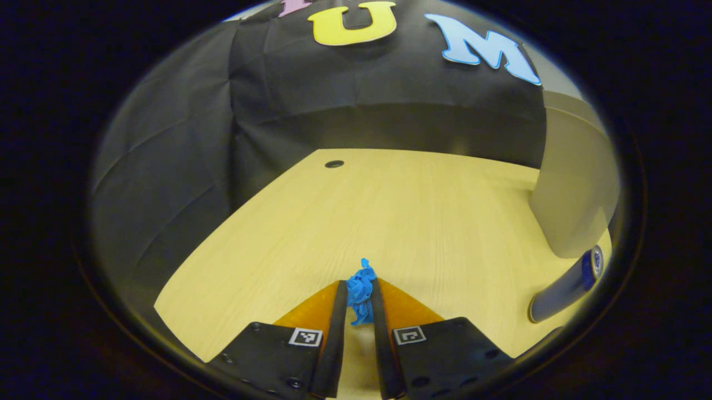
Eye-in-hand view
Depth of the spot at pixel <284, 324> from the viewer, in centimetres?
6.0 centimetres.
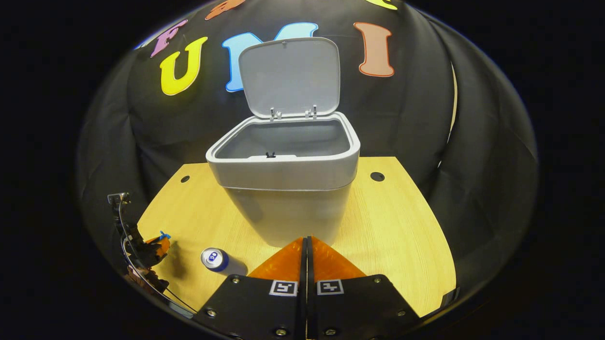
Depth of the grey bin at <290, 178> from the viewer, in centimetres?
16.4 centimetres.
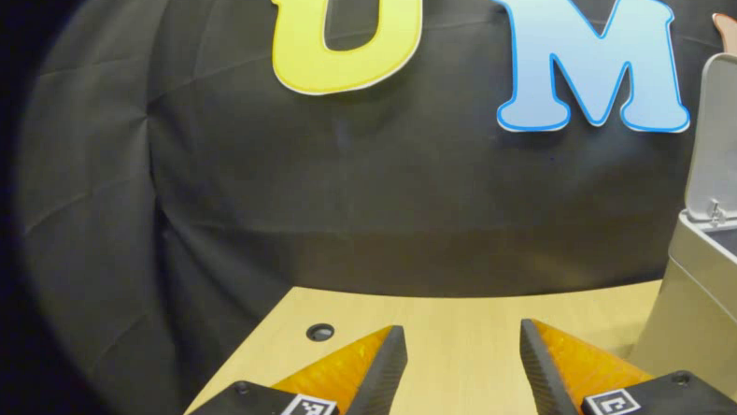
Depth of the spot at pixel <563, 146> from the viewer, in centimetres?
36.0 centimetres.
